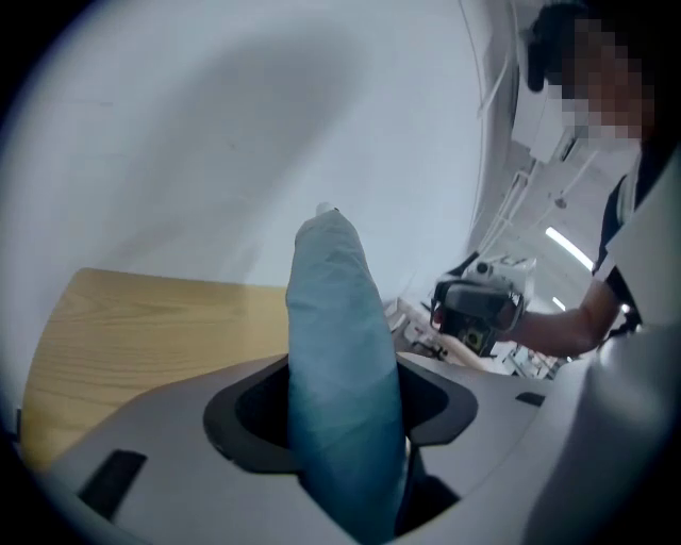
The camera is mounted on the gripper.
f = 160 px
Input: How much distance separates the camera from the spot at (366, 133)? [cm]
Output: 31.5 centimeters
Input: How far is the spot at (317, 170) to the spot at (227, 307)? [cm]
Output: 33.3 centimeters
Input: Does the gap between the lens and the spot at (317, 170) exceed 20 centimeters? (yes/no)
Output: Yes
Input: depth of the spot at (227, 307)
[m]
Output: 0.266 meters
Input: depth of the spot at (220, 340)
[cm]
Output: 20.1 centimeters
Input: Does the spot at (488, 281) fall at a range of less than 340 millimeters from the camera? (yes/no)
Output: Yes
